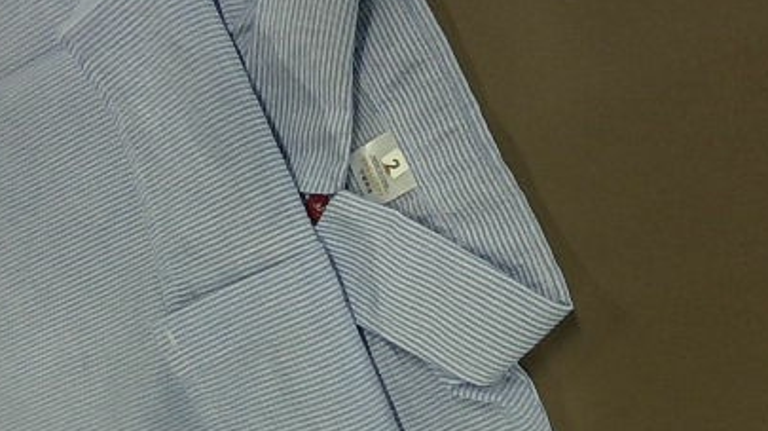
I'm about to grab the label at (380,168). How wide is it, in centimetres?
2.2 centimetres

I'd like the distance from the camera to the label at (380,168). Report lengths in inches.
13.2 inches

